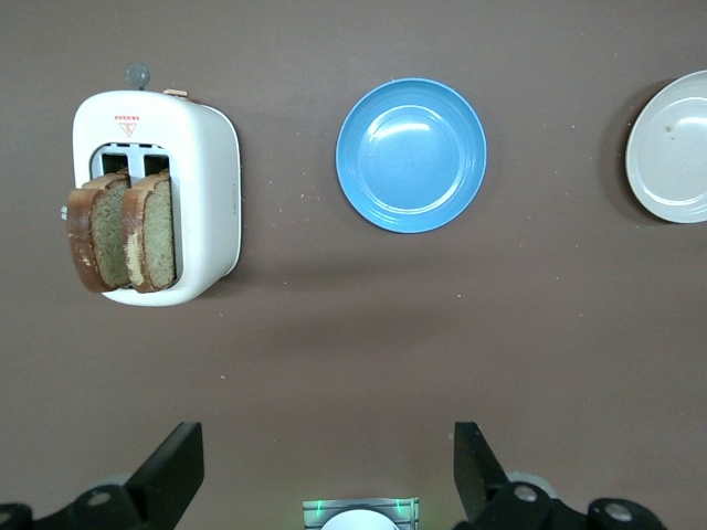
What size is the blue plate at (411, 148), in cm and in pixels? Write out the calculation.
Physical size: about 19.7 cm
Opposite edges: (410, 78), (410, 232)
Apparent size = 232 - 78 = 154 px
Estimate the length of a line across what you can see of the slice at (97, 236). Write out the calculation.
Physical size: about 10.5 cm
Opposite edges: (97, 178), (97, 292)
Apparent size = 292 - 178 = 114 px
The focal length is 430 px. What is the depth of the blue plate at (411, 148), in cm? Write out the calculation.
Depth = focal length * physical size / apparent size = 430 * 19.7 / 154 = 55.0 cm
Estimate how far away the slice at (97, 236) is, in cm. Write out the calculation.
Depth = focal length * physical size / apparent size = 430 * 10.5 / 114 = 39.6 cm
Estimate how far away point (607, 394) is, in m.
0.680
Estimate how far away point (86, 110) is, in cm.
41.2
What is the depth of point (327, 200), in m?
0.596
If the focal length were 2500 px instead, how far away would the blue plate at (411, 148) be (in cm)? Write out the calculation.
Depth = focal length * physical size / apparent size = 2500 * 19.7 / 154 = 319.8 cm
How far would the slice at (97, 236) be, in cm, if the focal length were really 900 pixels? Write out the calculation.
Depth = focal length * physical size / apparent size = 900 * 10.5 / 114 = 82.9 cm
